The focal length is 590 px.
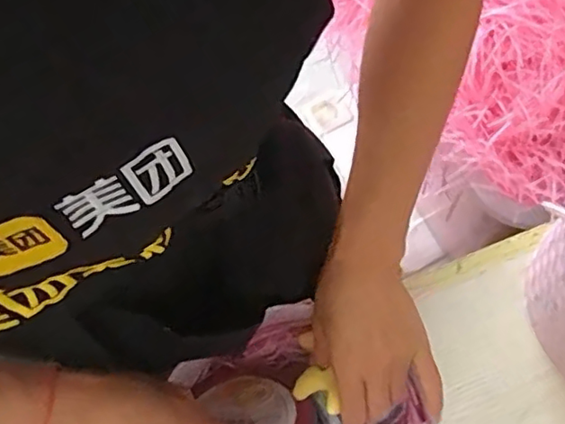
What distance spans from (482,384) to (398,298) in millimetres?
218

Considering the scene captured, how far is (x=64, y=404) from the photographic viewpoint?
1.216 ft

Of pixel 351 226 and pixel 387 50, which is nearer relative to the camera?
pixel 387 50

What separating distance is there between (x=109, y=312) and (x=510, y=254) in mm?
439

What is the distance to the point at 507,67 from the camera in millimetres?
691

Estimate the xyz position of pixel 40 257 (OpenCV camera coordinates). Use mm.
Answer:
(-95, 18, 243)

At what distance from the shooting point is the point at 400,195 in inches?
16.00

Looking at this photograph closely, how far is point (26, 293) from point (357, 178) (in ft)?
0.73

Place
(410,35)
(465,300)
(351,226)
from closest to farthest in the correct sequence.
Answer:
(410,35), (351,226), (465,300)

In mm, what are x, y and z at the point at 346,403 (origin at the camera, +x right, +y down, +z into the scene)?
(47, 138, 426)

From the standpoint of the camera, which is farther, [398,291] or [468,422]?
[468,422]

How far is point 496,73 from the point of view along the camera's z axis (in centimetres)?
69.7

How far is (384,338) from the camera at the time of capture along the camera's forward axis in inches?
16.57

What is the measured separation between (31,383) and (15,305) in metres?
0.11

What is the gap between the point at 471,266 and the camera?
2.048 ft

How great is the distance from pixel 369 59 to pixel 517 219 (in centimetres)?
39.1

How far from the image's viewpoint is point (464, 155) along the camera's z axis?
0.71 meters

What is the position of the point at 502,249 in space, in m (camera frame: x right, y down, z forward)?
(0.242, 0.042, 0.637)

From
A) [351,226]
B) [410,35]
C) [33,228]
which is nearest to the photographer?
[33,228]

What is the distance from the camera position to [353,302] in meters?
0.42

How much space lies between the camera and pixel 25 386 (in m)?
0.36

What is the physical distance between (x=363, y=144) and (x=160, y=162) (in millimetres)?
200

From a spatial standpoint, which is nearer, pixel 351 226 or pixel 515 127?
pixel 351 226
